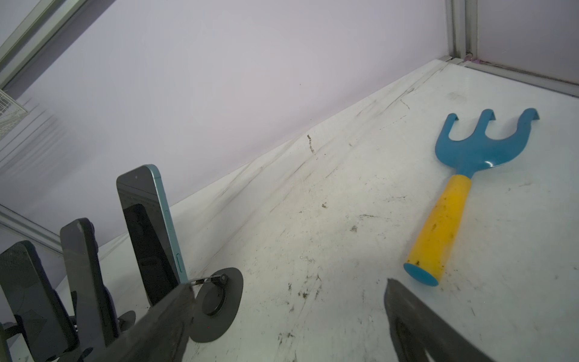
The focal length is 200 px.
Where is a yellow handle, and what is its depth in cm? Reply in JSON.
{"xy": [429, 254], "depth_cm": 16.1}
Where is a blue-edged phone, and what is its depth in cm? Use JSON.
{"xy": [139, 184], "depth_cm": 20.5}
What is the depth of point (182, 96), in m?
0.439
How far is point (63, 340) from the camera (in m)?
0.257
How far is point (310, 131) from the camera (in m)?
0.445
